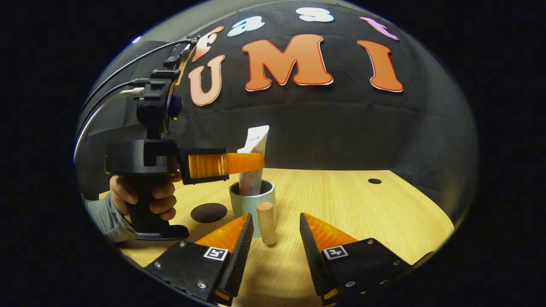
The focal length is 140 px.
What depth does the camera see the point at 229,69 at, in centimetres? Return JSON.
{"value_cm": 58.5}
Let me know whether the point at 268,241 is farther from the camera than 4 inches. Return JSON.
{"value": true}
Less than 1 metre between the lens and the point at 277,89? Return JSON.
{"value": true}
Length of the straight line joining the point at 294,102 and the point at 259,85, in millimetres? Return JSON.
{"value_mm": 198}
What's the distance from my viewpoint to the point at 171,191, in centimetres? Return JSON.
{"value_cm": 13.1}
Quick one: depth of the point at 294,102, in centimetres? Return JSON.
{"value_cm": 58.9}
